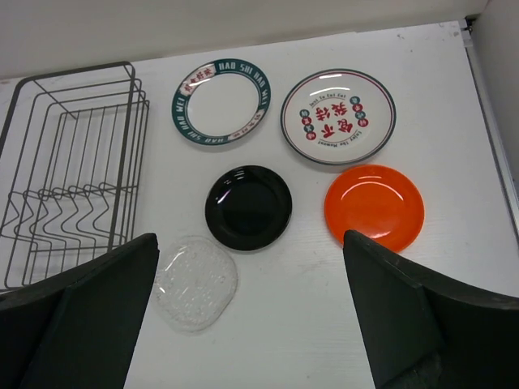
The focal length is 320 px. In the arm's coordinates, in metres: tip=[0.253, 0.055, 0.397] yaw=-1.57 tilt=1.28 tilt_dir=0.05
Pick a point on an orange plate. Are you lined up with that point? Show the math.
Orange plate: at (371, 200)
Spot straight below the gripper: (304, 303)
Offset right in the image: about 0.120 m
Offset up in the image: about 0.155 m
Image right, in the arm's axes = (cos(yaw), sin(yaw)) = (cos(-1.57), sin(-1.57)) = (0.001, -1.000)
Image up, in the arm's axes = (-sin(yaw), cos(yaw)) = (1.000, 0.001)
Move = offset right * image right + offset up * image up = 0.120 * (0.001, -1.000) + 0.155 * (1.000, 0.001) = (0.155, -0.120) m
New position = tip + move = (0.253, 0.055) + (0.155, -0.120) = (0.408, -0.065) m
Length of the move = sqrt(0.155^2 + (-0.120)^2) = 0.196 m
Lined up (within 0.02 m)? 0.196 >= 0.02, so no
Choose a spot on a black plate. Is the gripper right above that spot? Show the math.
Black plate: at (249, 202)
Spot straight below the gripper: (304, 303)
Offset right in the image: about -0.083 m
Offset up in the image: about 0.168 m
Image right, in the arm's axes = (cos(yaw), sin(yaw)) = (cos(-1.57), sin(-1.57)) = (0.001, -1.000)
Image up, in the arm's axes = (-sin(yaw), cos(yaw)) = (1.000, 0.001)
Move = offset right * image right + offset up * image up = -0.083 * (0.001, -1.000) + 0.168 * (1.000, 0.001) = (0.168, 0.083) m
New position = tip + move = (0.253, 0.055) + (0.168, 0.083) = (0.421, 0.138) m
Length of the move = sqrt(0.168^2 + 0.083^2) = 0.187 m
Lined up (within 0.02 m)? 0.187 >= 0.02, so no
